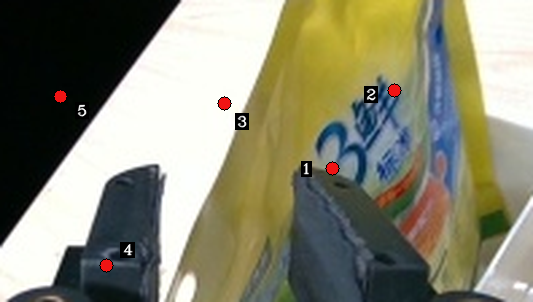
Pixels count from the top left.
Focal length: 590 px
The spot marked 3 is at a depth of 43.7 cm.
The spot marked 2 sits 16.1 cm from the camera.
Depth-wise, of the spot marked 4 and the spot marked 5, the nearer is the spot marked 4.
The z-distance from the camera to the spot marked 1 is 15.2 cm.
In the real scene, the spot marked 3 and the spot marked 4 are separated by 36.9 cm, point to point.
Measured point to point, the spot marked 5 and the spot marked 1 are 102.6 cm apart.
